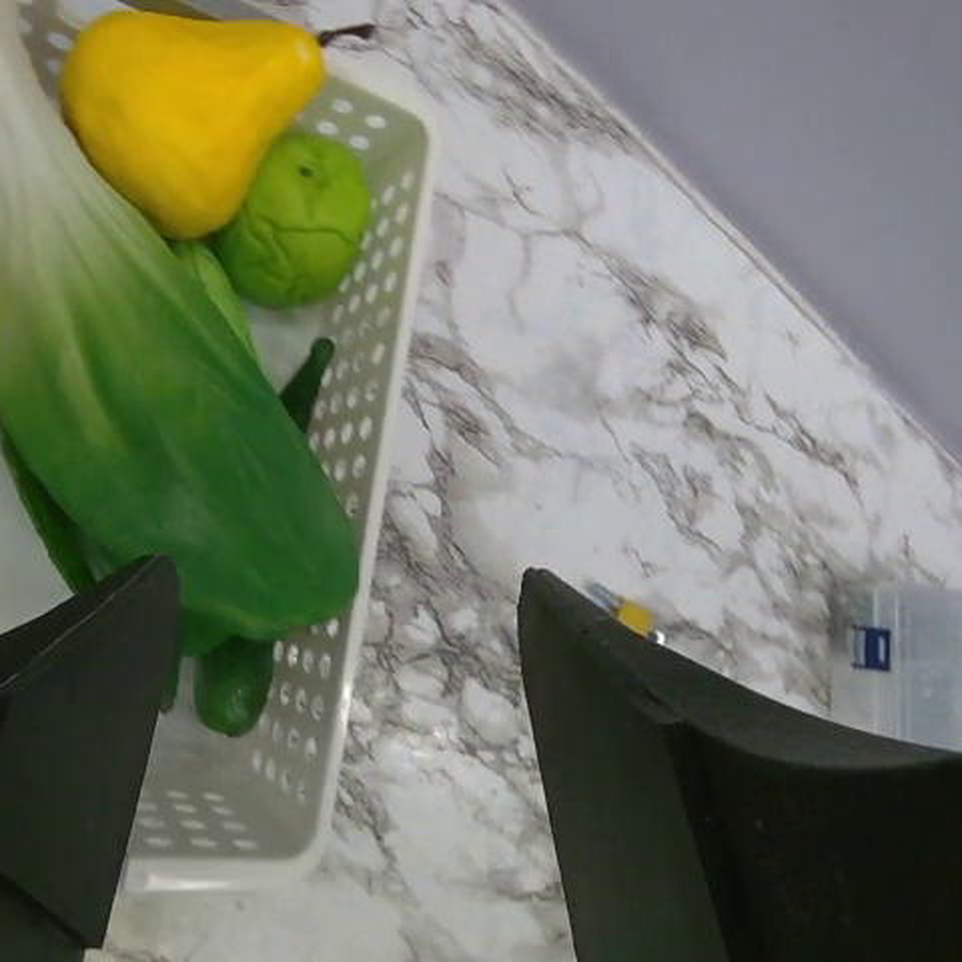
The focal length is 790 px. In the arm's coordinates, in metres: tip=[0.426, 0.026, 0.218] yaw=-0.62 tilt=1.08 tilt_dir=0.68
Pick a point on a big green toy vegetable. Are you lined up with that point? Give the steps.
Big green toy vegetable: at (139, 415)
Going straight down, the gripper lands at: (234, 592)
Gap right in the picture ≈ -0.025 m
Gap up in the picture ≈ 0.047 m
Picture right, in the arm's axes = (cos(yaw), sin(yaw)) = (cos(-0.62), sin(-0.62)) = (0.814, -0.581)
Picture up, in the arm's axes = (-sin(yaw), cos(yaw)) = (0.581, 0.814)
Move = gap right * picture right + gap up * picture up = -0.025 * (0.814, -0.581) + 0.047 * (0.581, 0.814) = (0.007, 0.053) m
New position = tip + move = (0.426, 0.026) + (0.007, 0.053) = (0.433, 0.079) m
Distance to move = sqrt(0.007^2 + 0.053^2) = 0.053 m
Lined up (within 0.02 m)? 0.053 >= 0.02, so no
